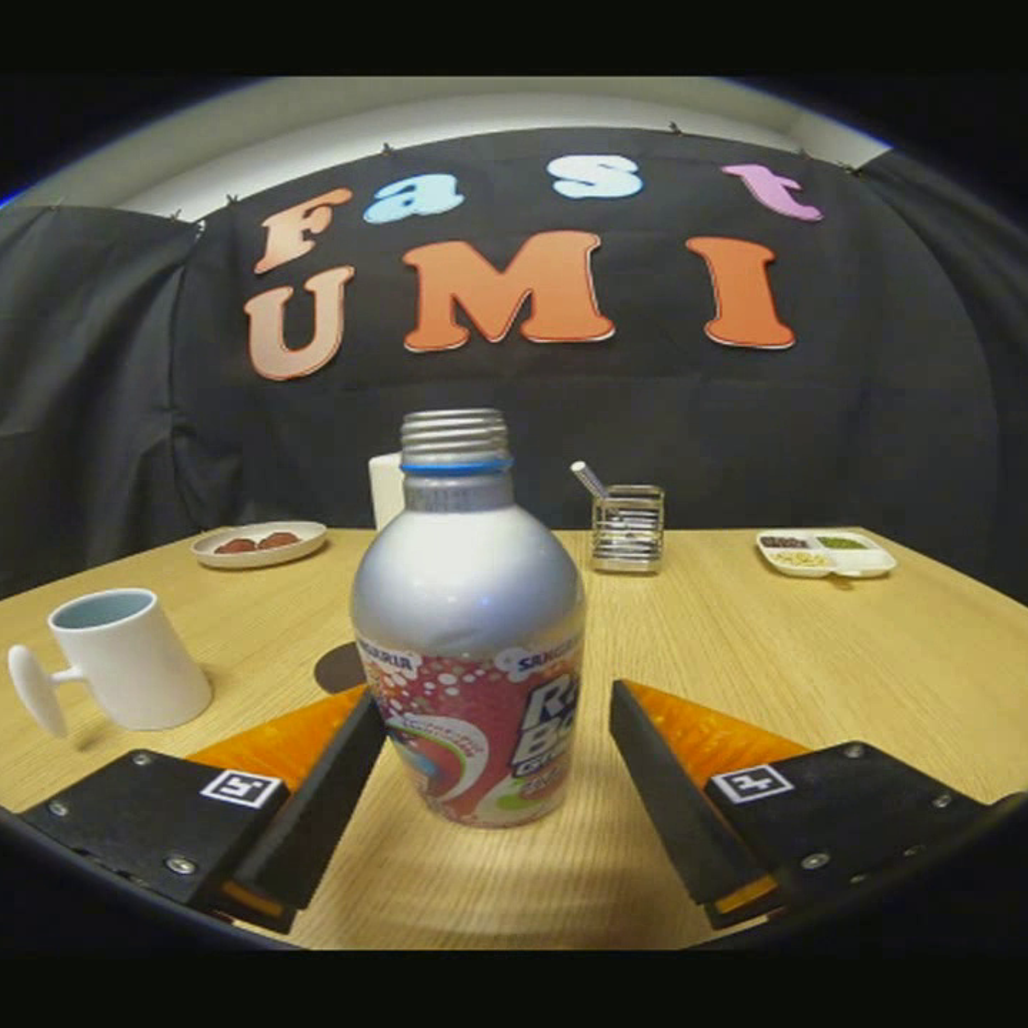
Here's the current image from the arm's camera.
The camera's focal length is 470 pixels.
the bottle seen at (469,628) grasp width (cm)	6.5
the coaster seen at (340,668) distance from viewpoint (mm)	322
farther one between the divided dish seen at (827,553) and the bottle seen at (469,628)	divided dish
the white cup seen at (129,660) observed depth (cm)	20.2
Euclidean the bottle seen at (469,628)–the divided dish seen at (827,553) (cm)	53.6
